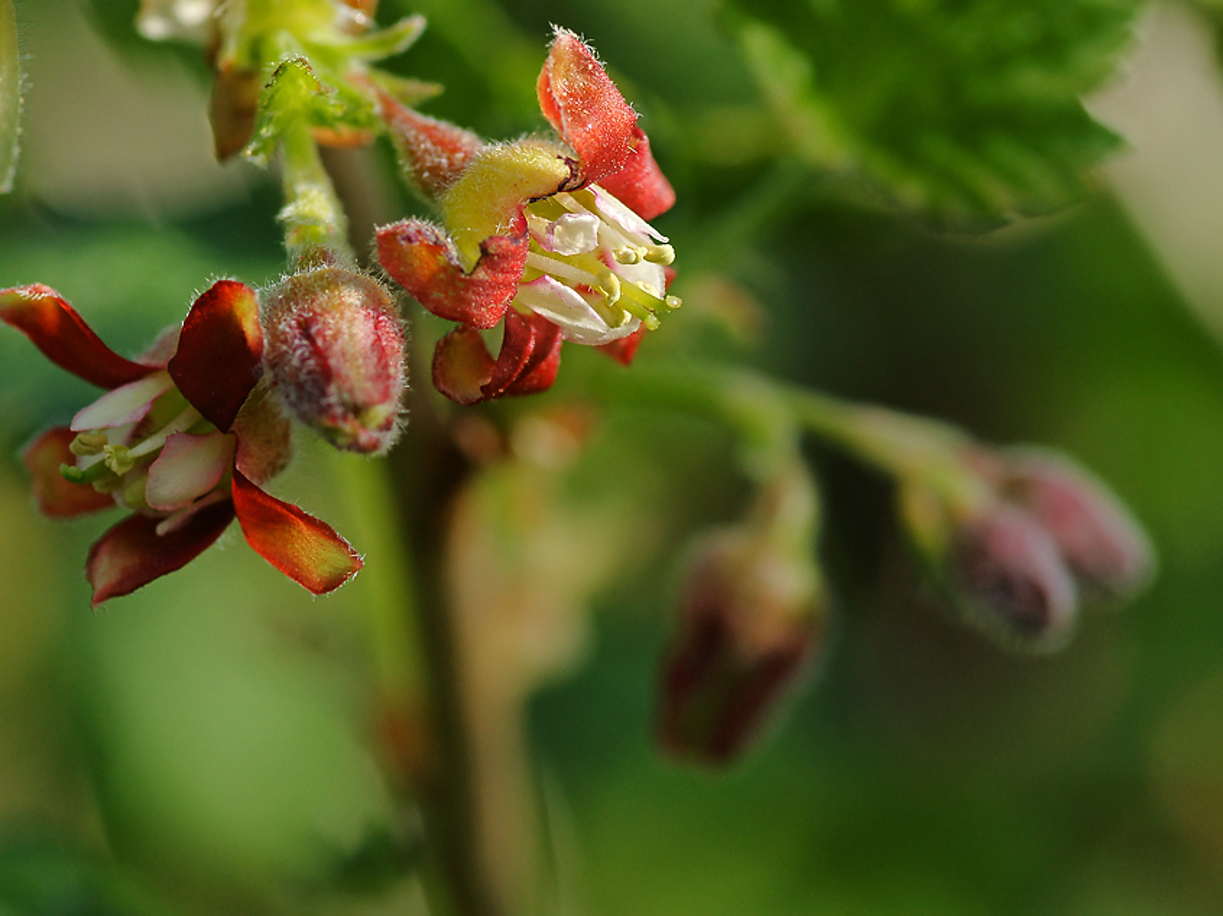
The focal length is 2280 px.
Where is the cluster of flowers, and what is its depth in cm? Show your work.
Location: (350, 338)
Opposite edges: (44, 512), (651, 159)
Apparent size = √((651 - 44)² + (512 - 159)²) = 702 px
Real size ≈ 1.9 cm
Distance = focal length · real size / apparent size = 2280 · 1.9 / 702 = 6.2 cm
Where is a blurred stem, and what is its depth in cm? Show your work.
Location: (805, 412)
Opposite edges: (597, 380), (976, 478)
Apparent size = √((976 - 597)² + (478 - 380)²) = 391 px
Real size ≈ 1.6 cm
Distance = focal length · real size / apparent size = 2280 · 1.6 / 391 = 9.3 cm
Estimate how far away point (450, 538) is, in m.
0.091
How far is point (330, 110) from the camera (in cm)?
6.5
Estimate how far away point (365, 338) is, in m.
0.059
